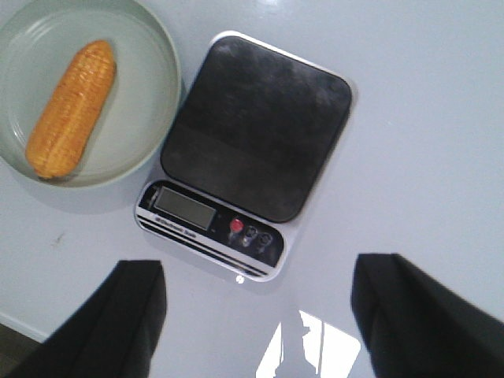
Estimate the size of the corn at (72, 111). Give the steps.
Actual span ≈ 13.7 cm
Opposite edges: (40, 176), (107, 42)
Apparent span = √((107 − 40)² + (176 − 42)²) = 150 px
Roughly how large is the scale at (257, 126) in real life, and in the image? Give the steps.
Actual span ≈ 19.7 cm
Opposite edges: (200, 254), (291, 54)
Apparent span = √((291 − 200)² + (254 − 54)²) = 220 px
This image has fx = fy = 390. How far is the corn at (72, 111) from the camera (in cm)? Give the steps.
Depth = focal length × actual span / apparent span = 390 × 13.7 / 150 = 35.6 cm
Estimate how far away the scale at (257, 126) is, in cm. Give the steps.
Depth = focal length × actual span / apparent span = 390 × 19.7 / 220 = 34.9 cm
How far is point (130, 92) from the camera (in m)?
0.382
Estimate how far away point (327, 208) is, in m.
0.372
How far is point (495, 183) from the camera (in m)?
0.364
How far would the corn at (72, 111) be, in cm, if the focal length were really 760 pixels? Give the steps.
Depth = focal length × actual span / apparent span = 760 × 13.7 / 150 = 69.4 cm
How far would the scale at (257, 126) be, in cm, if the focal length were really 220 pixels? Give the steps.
Depth = focal length × actual span / apparent span = 220 × 19.7 / 220 = 19.7 cm
